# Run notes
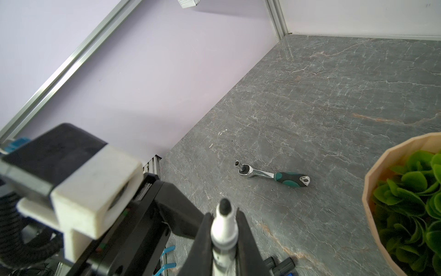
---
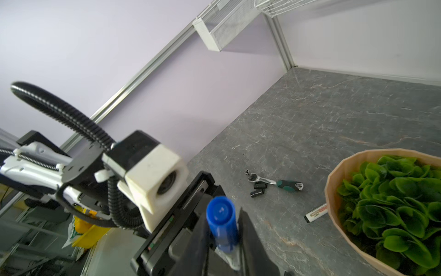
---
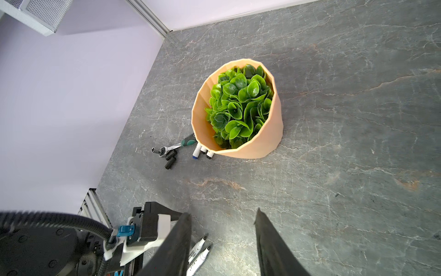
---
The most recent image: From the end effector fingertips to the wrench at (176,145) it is 36cm.
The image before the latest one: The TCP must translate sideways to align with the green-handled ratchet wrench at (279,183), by 14cm right.
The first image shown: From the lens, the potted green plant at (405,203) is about 14cm away.
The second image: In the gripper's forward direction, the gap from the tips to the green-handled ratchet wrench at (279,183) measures 23cm.
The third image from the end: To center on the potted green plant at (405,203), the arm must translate right.
